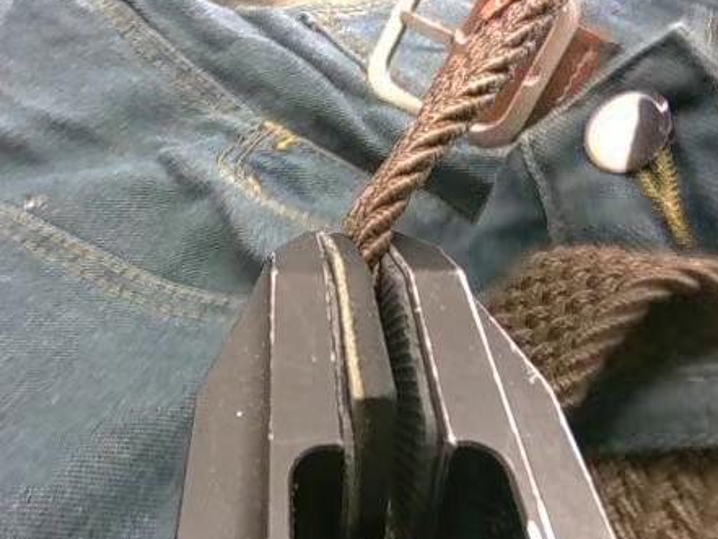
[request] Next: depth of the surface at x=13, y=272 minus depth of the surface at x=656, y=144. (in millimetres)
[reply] 36
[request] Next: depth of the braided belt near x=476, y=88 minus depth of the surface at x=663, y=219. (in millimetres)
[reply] -32
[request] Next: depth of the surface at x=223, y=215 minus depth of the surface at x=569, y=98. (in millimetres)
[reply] 37
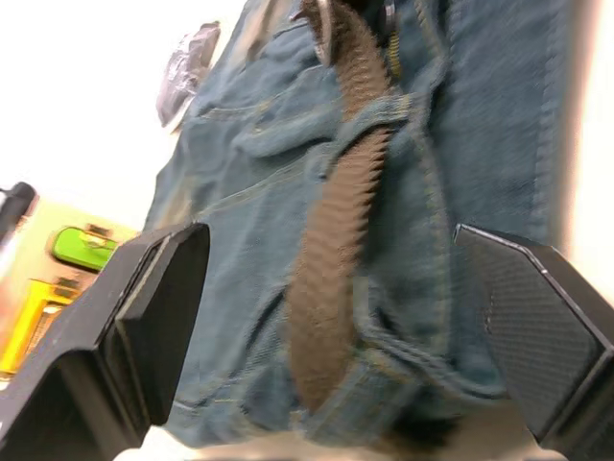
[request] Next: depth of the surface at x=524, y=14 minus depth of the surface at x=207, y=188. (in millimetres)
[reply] -196
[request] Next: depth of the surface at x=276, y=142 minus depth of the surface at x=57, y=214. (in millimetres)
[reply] -339
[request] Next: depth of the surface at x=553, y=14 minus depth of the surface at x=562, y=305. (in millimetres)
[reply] 55
